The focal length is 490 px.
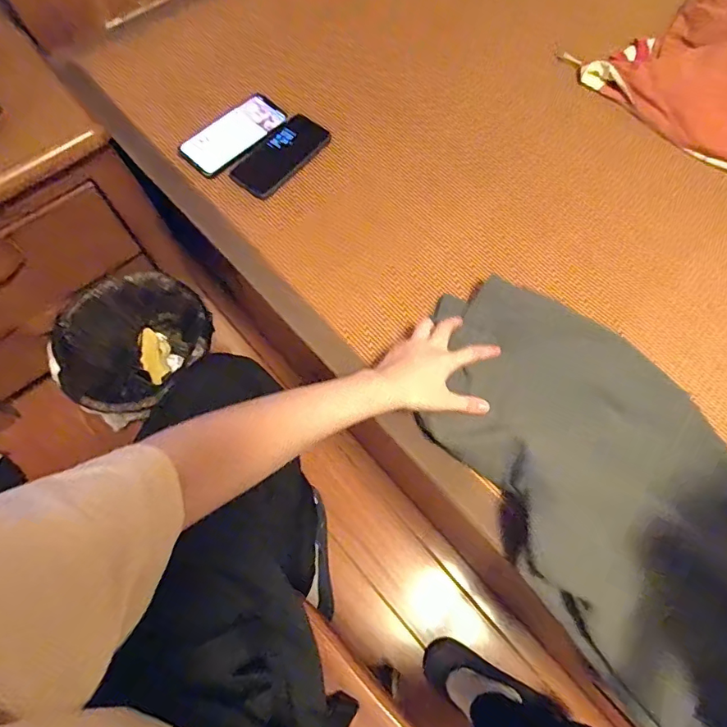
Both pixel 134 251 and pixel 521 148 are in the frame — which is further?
pixel 134 251

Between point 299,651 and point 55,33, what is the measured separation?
1.04m

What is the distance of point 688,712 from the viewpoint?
0.45m

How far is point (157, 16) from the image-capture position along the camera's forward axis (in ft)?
2.69

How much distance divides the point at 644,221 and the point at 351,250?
43.5 centimetres

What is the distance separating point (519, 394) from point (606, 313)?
0.18 meters

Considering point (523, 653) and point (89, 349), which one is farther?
point (89, 349)

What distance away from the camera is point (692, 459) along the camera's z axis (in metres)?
0.52

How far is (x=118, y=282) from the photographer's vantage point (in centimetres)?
92.1

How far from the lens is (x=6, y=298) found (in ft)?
2.61

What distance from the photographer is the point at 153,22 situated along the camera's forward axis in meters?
0.82

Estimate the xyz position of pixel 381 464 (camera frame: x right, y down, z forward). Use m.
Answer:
(0.037, 0.205, 0.974)

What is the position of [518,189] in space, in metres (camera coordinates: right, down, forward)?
(0.232, -0.258, 0.721)

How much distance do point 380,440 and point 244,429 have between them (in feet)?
1.99

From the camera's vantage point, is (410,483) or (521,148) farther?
(410,483)

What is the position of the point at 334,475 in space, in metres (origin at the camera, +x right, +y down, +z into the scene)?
(-0.056, 0.223, 0.960)

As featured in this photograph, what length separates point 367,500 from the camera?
0.97 m

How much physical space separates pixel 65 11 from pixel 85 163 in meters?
0.35

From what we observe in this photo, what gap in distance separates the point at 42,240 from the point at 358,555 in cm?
76.7

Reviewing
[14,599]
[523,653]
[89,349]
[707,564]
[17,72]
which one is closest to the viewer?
[14,599]

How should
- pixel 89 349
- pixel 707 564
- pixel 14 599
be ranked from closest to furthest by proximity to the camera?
1. pixel 14 599
2. pixel 707 564
3. pixel 89 349

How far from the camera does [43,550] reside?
23.4 centimetres

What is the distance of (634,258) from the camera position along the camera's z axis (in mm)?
685
